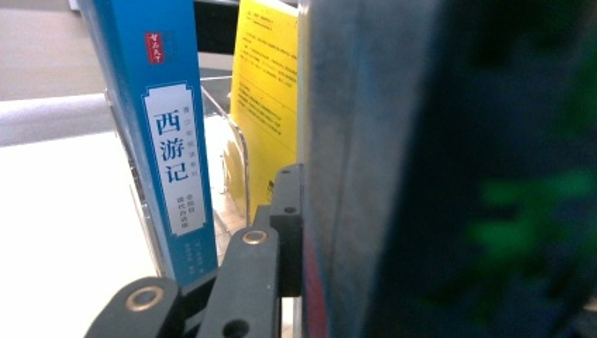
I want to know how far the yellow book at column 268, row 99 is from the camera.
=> 28.4 centimeters.
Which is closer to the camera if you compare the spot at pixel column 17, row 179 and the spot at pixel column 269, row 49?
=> The spot at pixel column 269, row 49.
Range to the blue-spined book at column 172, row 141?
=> 13.8 centimeters.
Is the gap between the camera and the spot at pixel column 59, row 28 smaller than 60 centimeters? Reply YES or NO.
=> NO.
